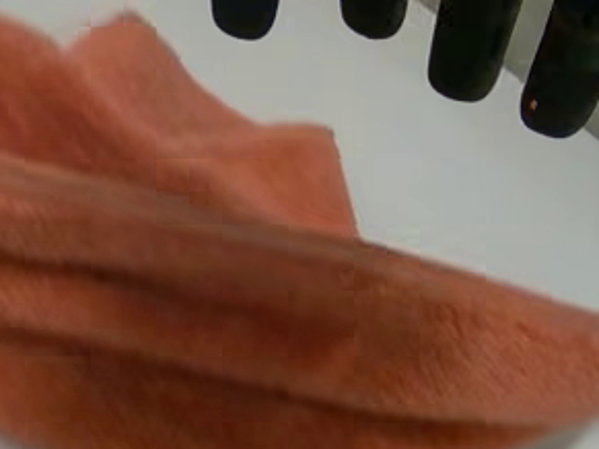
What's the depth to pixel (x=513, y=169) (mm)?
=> 566 mm.
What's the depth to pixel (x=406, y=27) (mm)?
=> 666 mm.
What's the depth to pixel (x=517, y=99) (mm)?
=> 660 mm.
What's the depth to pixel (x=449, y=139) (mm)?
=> 555 mm.
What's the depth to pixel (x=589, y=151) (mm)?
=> 656 mm.
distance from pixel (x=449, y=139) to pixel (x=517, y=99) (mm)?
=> 132 mm.
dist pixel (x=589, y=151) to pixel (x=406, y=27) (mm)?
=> 170 mm.
